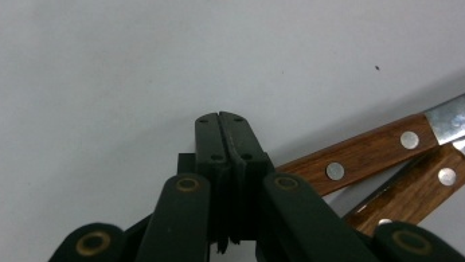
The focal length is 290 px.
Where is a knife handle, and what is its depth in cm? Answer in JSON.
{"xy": [371, 152], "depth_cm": 10.4}
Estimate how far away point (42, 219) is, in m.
0.110
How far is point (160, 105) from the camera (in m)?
0.114
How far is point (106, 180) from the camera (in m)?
0.111
